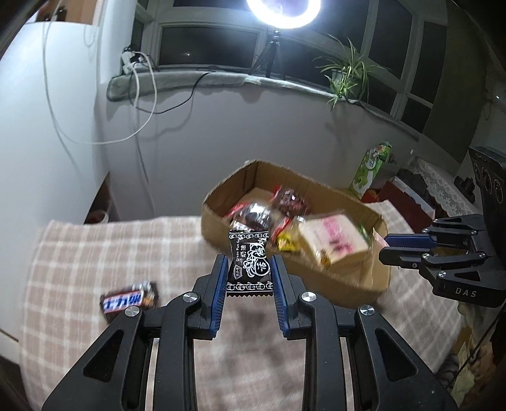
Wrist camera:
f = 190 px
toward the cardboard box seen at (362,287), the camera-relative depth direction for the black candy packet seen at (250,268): farther
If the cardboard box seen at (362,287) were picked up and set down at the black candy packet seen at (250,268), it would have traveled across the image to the left.
